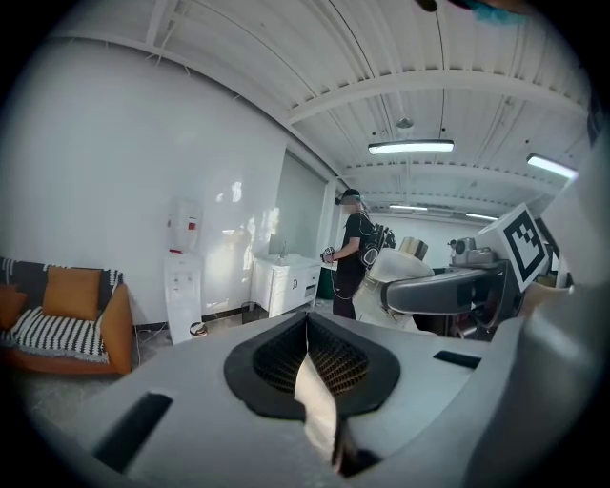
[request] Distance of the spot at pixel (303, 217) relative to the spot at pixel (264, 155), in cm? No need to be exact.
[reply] It's about 137 centimeters.
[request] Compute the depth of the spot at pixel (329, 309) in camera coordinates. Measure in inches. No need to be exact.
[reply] The camera is 92 inches from the spot at pixel (329, 309).
